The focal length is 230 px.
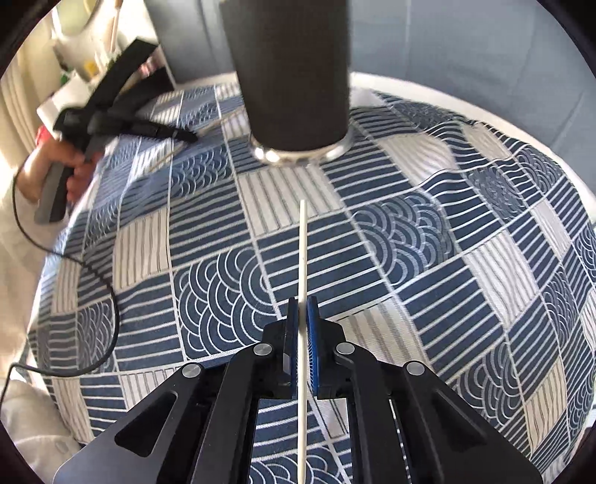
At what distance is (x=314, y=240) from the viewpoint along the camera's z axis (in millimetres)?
166

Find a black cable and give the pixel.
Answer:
[116, 315]

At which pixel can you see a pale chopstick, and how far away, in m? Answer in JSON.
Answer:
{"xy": [303, 253], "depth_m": 0.142}

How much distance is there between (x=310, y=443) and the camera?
0.328ft

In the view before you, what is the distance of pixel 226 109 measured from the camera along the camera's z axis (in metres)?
0.291

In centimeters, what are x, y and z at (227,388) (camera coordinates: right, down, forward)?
(-2.1, 4.2, 5.7)

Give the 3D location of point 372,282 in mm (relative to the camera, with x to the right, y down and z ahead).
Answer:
(50, 23, 146)

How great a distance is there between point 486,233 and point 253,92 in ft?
0.778

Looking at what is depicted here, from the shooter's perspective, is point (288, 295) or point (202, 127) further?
point (202, 127)

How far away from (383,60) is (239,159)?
31.3 cm

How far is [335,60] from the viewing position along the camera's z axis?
0.428 feet

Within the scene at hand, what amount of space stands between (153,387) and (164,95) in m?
0.615

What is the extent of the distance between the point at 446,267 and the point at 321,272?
9.5 cm

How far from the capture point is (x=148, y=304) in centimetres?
15.3

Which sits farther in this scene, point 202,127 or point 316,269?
point 202,127

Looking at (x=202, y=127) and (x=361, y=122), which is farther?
(x=202, y=127)

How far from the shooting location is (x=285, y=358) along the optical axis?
3.06 inches

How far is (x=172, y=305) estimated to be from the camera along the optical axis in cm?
15.1

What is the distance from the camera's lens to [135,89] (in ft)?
1.206
